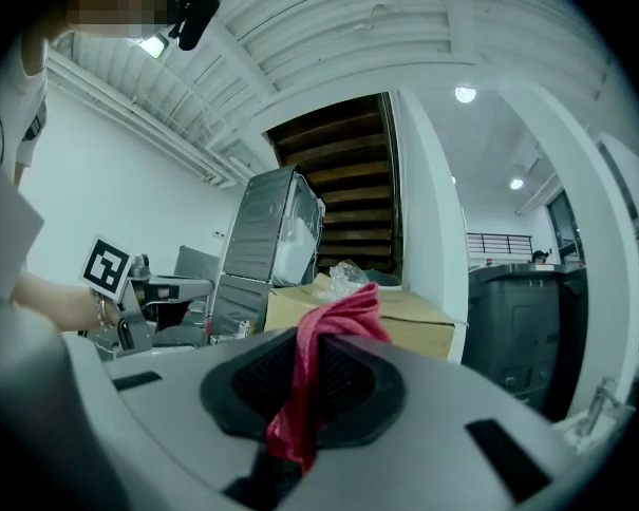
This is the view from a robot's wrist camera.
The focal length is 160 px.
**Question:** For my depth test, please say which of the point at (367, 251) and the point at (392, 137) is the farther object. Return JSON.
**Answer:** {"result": "point at (367, 251)"}

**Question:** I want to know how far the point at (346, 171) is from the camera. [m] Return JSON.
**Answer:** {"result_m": 1.62}

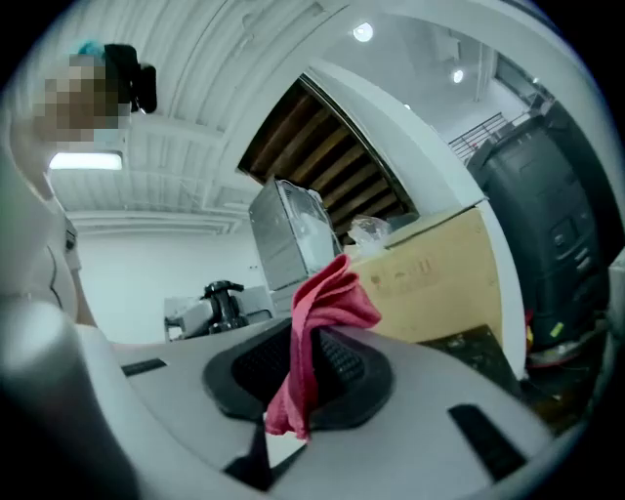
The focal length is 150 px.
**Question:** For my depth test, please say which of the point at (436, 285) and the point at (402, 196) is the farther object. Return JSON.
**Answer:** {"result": "point at (402, 196)"}

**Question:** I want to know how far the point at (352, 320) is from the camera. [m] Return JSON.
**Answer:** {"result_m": 0.10}

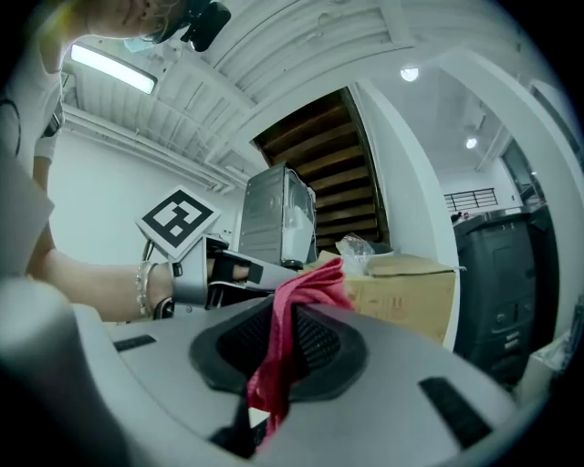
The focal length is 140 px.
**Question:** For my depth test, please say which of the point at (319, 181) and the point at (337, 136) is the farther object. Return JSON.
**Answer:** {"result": "point at (319, 181)"}

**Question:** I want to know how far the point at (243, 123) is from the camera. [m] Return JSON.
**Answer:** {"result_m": 1.29}

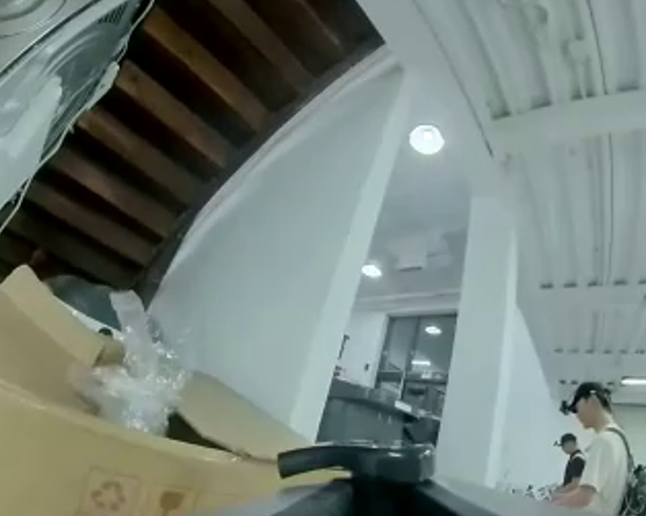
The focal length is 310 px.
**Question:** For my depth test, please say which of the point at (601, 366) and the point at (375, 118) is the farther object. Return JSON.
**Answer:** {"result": "point at (601, 366)"}

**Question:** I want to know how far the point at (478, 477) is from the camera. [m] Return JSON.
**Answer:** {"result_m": 0.90}

